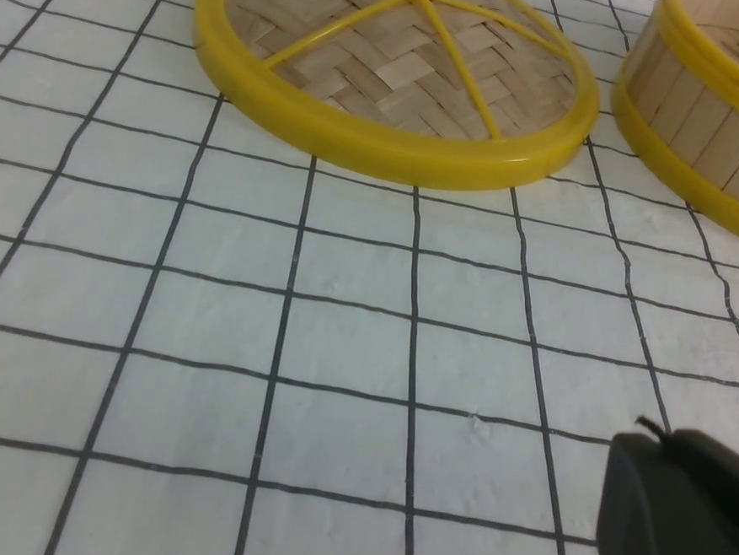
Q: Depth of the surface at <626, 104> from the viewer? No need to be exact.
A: 0.43 m
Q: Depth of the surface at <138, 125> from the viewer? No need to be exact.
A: 0.33 m
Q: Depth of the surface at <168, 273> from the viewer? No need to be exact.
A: 0.27 m
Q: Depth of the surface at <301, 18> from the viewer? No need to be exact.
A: 0.38 m
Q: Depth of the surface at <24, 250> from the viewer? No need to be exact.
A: 0.26 m
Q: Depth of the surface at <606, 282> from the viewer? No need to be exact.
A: 0.33 m
